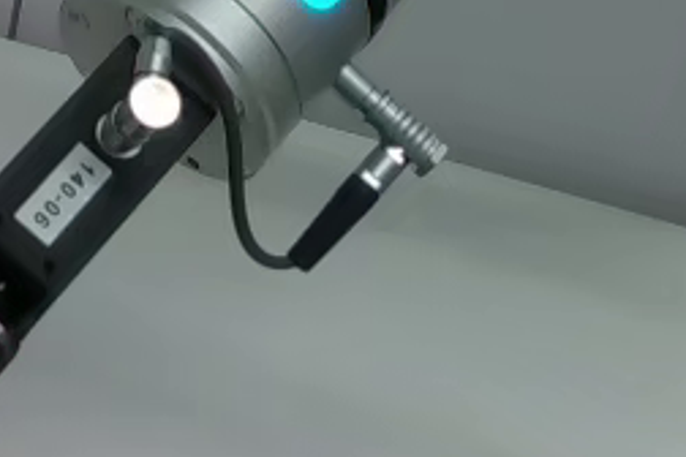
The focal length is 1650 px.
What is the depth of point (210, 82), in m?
0.359
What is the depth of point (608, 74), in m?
0.802
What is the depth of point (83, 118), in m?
0.346
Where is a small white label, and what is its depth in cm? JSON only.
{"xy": [63, 194], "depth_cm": 34.1}
